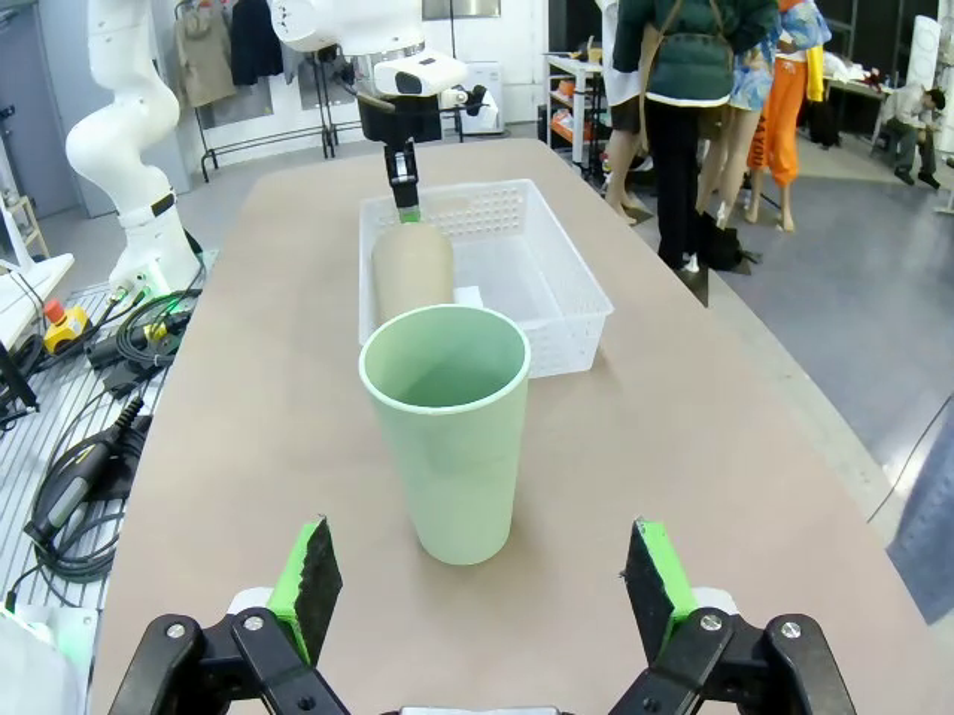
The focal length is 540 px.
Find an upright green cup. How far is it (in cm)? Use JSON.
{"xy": [447, 432], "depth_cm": 24.9}
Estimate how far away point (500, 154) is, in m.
0.982
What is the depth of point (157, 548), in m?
0.360
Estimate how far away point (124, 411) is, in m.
0.629
